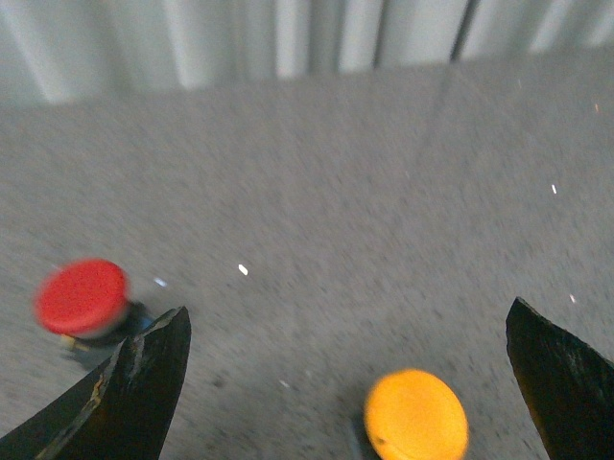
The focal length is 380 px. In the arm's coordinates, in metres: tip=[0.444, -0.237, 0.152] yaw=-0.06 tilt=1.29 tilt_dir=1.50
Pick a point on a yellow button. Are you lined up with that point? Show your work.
Yellow button: at (414, 416)
Spot straight below the gripper: (305, 452)
Offset right in the picture ≈ 0.033 m
Offset up in the picture ≈ -0.008 m, after correcting for the viewing angle (in raw pixels, the point is above the landing spot)
Picture right, in the arm's axes = (cos(yaw), sin(yaw)) = (cos(-0.06), sin(-0.06)) = (0.998, -0.060)
Picture up, in the arm's axes = (-sin(yaw), cos(yaw)) = (0.060, 0.998)
Move = offset right * picture right + offset up * picture up = 0.033 * (0.998, -0.060) + (-0.008) * (0.060, 0.998) = (0.032, -0.010) m
Target = tip + move = (0.444, -0.237) + (0.032, -0.010) = (0.476, -0.247) m
Distance to move = sqrt(0.032^2 + (-0.010)^2) = 0.034 m
Lined up (within 0.02 m)? 0.034 >= 0.02, so no
